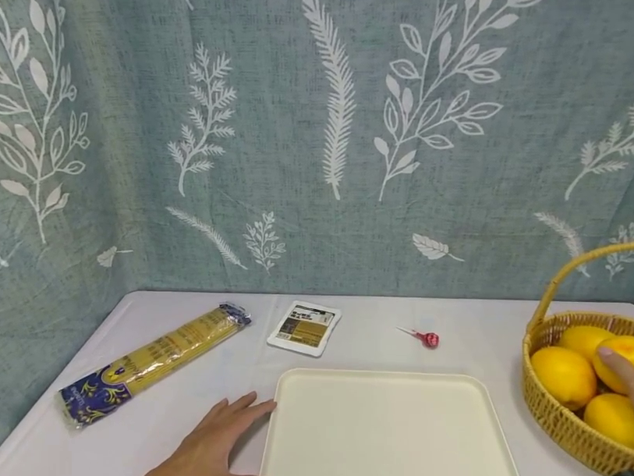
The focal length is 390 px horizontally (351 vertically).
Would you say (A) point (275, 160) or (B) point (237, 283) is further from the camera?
(B) point (237, 283)

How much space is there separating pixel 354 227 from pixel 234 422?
14.53 inches

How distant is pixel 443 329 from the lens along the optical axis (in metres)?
0.683

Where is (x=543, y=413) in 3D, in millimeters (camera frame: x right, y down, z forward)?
(291, 250, 504)

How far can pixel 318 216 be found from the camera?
65.2cm

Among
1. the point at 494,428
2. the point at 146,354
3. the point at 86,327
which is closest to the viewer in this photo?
the point at 494,428

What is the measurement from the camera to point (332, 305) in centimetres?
72.8

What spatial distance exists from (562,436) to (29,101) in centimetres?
77.7

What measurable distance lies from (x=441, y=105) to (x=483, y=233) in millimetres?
256

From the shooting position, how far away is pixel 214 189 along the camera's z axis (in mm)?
638

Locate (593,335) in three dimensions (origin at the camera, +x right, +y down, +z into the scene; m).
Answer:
(0.383, 0.150, 0.542)

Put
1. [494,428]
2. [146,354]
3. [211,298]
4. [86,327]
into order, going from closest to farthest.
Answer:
[494,428] → [146,354] → [86,327] → [211,298]

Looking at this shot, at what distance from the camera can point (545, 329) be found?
22.99 inches

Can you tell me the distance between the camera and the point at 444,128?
56.9cm

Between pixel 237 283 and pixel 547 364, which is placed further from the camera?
pixel 237 283

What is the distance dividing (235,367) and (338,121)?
44.5 centimetres

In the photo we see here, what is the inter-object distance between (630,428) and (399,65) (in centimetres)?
55.3

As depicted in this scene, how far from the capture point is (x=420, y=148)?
580 millimetres

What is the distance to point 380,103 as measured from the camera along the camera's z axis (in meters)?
0.540

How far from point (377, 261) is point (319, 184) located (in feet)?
0.656

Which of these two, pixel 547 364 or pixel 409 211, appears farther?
pixel 409 211

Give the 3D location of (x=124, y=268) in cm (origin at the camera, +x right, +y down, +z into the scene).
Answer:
(-36.6, 6.4, 73.1)

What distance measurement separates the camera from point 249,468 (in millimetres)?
471
